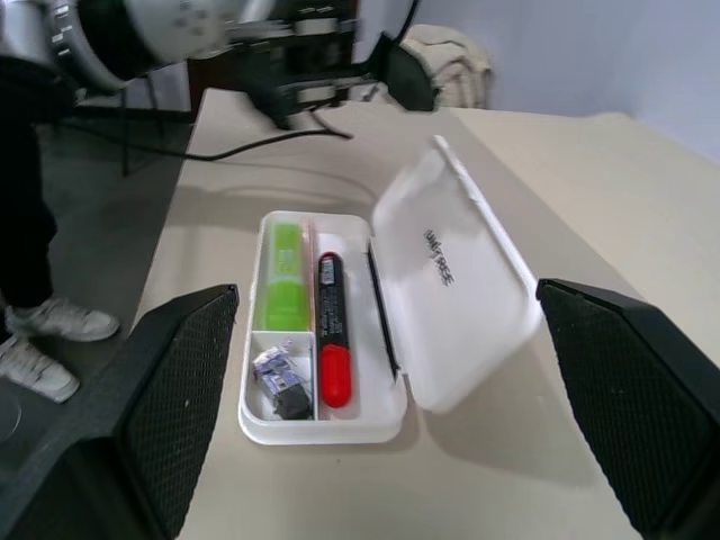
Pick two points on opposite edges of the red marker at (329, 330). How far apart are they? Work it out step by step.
Actual size ≈ 1.8 cm
Opposite edges: (317, 331), (346, 330)
Size in the image = √((346 - 317)² + (331 - 330)²) = 29 px
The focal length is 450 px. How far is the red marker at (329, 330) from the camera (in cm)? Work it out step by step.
Distance = focal length · actual size / size in the image = 450 · 1.8 / 29 = 27.9 cm
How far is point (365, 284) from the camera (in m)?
0.324
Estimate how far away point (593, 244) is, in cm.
41.8
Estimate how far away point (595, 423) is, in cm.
7.8
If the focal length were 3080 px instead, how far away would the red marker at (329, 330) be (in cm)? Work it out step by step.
Distance = focal length · actual size / size in the image = 3080 · 1.8 / 29 = 191.2 cm
